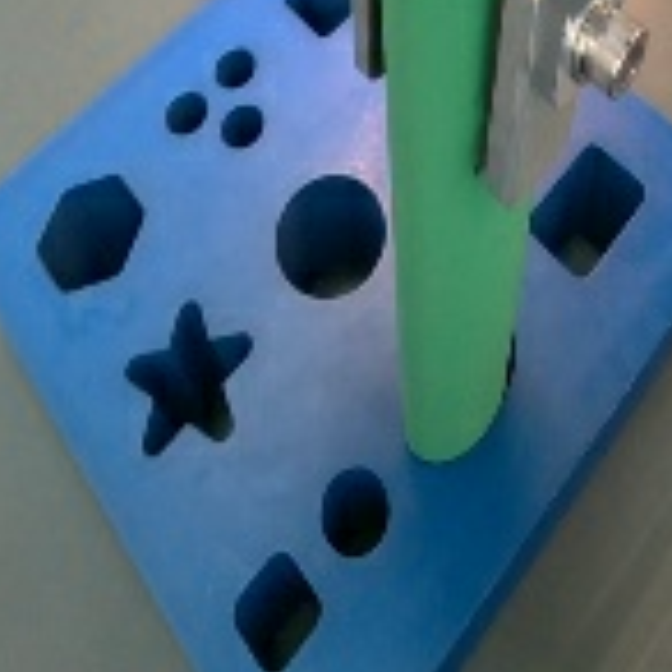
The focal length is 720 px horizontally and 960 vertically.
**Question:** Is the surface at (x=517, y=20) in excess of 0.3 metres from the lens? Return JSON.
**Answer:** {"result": false}

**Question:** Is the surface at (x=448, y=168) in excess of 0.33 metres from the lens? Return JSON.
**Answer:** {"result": false}

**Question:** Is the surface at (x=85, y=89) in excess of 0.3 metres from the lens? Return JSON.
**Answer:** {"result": true}

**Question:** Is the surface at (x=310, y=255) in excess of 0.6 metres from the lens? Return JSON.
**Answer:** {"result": false}

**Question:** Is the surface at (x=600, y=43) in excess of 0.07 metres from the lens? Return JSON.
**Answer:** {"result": true}

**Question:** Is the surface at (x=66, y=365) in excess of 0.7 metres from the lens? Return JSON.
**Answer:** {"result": false}

